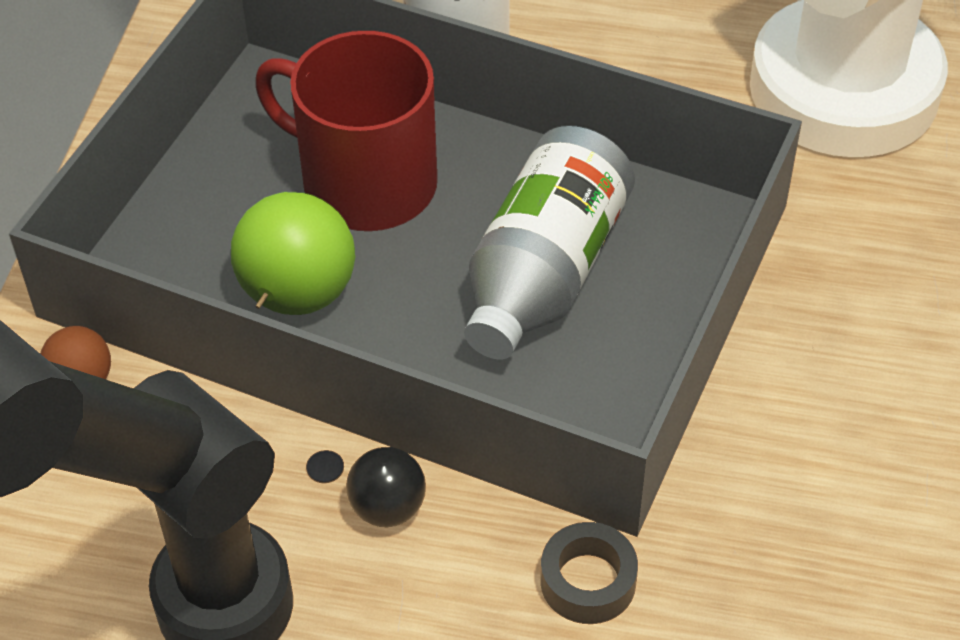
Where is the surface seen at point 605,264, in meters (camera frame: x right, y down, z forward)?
(0.076, -0.033, 1.070)

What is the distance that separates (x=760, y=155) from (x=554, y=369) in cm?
18.6

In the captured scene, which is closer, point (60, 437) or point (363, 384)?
point (60, 437)

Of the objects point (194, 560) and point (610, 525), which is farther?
point (610, 525)

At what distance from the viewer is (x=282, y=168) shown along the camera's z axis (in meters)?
1.122

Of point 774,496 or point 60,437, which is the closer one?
point 60,437

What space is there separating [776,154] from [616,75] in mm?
107

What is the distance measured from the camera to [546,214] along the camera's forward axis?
1010 mm

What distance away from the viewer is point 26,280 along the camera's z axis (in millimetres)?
1025

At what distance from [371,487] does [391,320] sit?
144 millimetres

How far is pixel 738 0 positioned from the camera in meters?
1.220

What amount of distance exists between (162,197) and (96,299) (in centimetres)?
12.1

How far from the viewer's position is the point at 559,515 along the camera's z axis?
0.964m

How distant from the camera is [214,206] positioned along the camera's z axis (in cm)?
110.3

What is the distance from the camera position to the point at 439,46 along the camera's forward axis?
1118 mm

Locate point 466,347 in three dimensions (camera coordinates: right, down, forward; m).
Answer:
(-0.008, 0.016, 1.032)

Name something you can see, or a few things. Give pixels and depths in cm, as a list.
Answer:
- ball (386, 487): 93.0 cm
- coin (325, 466): 98.3 cm

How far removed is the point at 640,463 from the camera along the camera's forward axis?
35.49 inches
